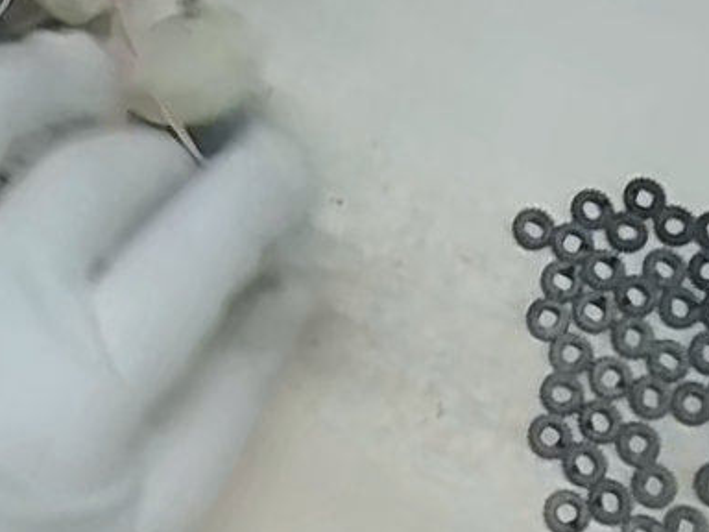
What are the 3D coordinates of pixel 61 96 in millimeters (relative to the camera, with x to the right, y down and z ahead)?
(-58, -33, 207)

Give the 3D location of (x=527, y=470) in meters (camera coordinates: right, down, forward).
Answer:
(0.041, 0.048, 0.248)

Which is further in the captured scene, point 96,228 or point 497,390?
point 497,390

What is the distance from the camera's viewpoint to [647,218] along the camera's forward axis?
10.33 inches

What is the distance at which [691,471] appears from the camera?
24.8cm

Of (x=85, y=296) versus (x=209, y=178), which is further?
(x=209, y=178)

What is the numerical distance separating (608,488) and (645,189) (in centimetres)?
7.5

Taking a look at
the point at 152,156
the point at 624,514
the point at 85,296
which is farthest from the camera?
the point at 624,514

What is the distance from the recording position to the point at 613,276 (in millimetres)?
259

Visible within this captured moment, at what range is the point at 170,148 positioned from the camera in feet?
0.711

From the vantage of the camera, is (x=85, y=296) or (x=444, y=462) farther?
(x=444, y=462)

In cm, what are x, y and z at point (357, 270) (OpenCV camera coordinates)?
(0.1, 0.1, 26.0)

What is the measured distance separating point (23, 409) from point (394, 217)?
0.114m

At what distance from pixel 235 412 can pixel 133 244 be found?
0.044 metres

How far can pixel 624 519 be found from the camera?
0.244m

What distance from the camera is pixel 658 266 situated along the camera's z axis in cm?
26.0

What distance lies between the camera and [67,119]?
208 millimetres

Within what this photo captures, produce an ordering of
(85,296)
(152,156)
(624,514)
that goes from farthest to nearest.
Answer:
(624,514)
(152,156)
(85,296)

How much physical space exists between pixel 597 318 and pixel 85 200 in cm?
12.7

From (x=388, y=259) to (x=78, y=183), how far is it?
0.088 meters

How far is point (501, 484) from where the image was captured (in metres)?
0.247

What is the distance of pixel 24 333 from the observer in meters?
0.181

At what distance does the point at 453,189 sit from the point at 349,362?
0.170 feet
